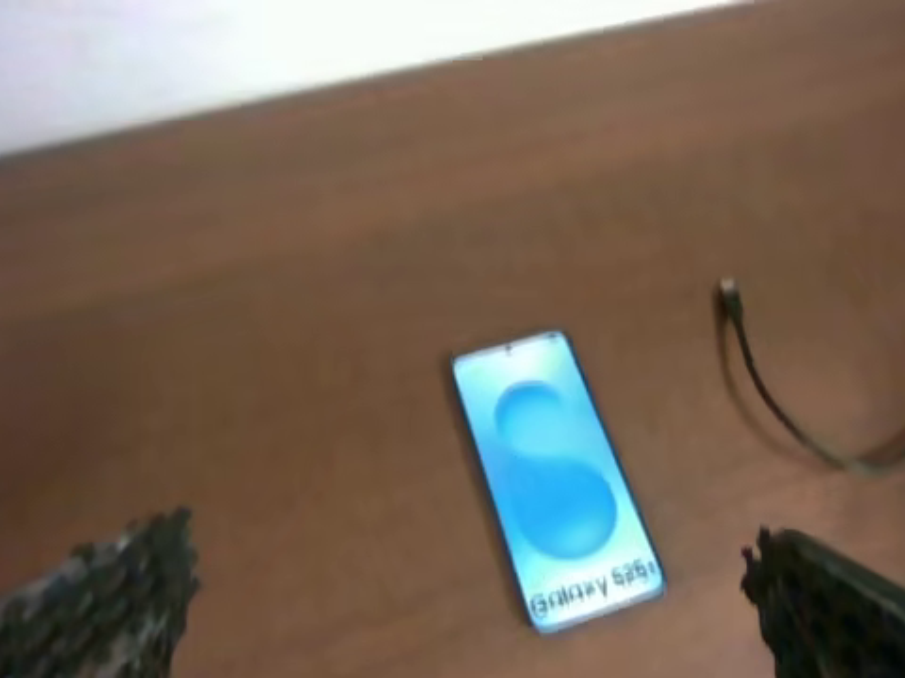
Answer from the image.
What's the approach-axis offset to the phone seen at column 581, row 548 from the fingertips (millimetres)? Tell me briefly.
Approx. 171 millimeters.
Is the phone seen at column 581, row 548 on the left or right of the gripper as seen in the photo? Answer in a sentence.
For the phone seen at column 581, row 548, it's right.
